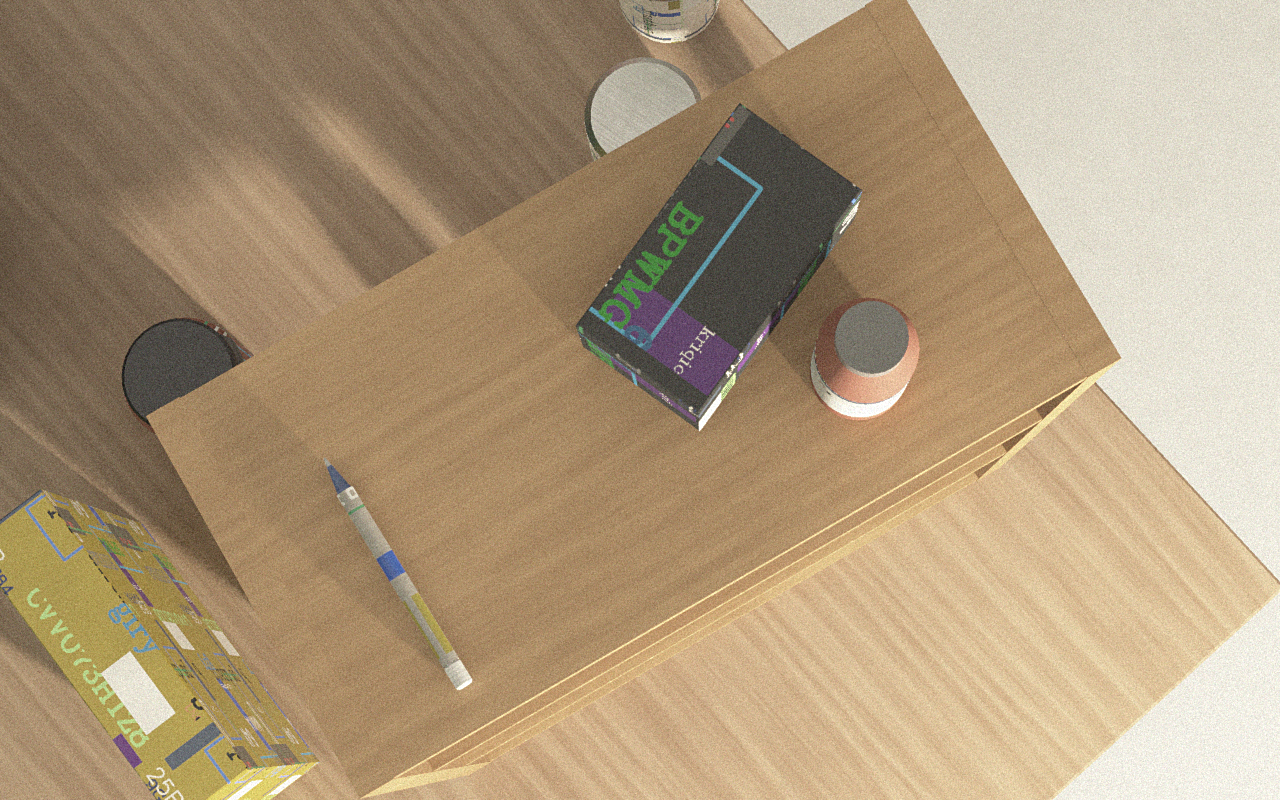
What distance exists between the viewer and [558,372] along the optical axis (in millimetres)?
1341

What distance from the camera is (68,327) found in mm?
1940

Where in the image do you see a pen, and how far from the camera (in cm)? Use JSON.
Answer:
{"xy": [399, 580], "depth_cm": 132.5}

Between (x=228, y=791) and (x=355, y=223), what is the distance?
443mm

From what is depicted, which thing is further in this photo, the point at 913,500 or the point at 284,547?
the point at 913,500

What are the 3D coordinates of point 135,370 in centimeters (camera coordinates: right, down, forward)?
(-30.5, -1.8, 180.3)

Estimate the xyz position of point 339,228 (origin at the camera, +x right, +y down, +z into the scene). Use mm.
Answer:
(-196, -112, 1942)

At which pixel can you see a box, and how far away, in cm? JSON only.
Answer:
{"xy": [719, 266], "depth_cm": 126.9}

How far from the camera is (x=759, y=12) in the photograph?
2672 mm

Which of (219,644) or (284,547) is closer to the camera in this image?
(284,547)

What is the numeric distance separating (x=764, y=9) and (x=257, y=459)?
4.635 feet

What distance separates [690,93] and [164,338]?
0.354m

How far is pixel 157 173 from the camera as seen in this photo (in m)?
1.949

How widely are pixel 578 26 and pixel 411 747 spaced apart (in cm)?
74.6

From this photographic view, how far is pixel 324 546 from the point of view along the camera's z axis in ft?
4.382

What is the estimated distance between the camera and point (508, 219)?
1.349 m

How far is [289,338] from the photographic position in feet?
4.417

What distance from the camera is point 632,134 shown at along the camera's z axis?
1832 mm

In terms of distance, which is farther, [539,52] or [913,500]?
[539,52]
